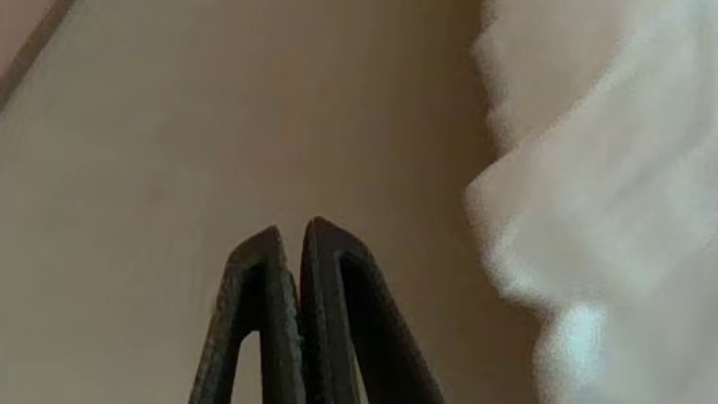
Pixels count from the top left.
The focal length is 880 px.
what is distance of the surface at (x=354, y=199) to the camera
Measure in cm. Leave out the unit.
135.3
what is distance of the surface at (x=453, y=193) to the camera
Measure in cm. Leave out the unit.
142.5
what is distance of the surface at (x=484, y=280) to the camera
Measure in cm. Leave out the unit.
130.4
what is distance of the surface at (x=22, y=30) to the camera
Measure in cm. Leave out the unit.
128.6
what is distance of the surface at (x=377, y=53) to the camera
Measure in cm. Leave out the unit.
166.2
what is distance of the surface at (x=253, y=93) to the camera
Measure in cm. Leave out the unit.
147.2
